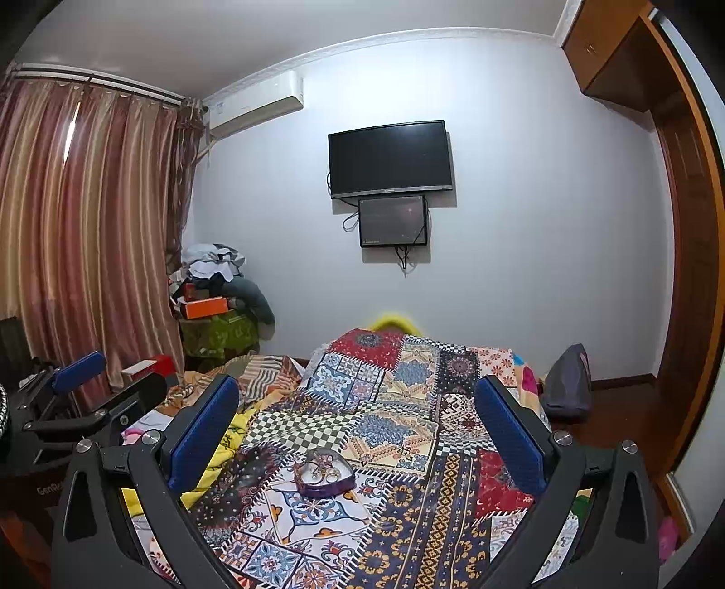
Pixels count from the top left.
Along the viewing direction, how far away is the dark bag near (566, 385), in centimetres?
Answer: 115.7 cm
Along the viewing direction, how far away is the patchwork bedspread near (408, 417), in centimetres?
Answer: 62.2 cm
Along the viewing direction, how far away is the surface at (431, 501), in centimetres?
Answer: 35.5 cm
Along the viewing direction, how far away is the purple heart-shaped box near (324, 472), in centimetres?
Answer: 41.3 cm
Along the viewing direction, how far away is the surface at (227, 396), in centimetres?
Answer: 10.1 cm
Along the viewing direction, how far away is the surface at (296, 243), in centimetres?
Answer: 183.3 cm
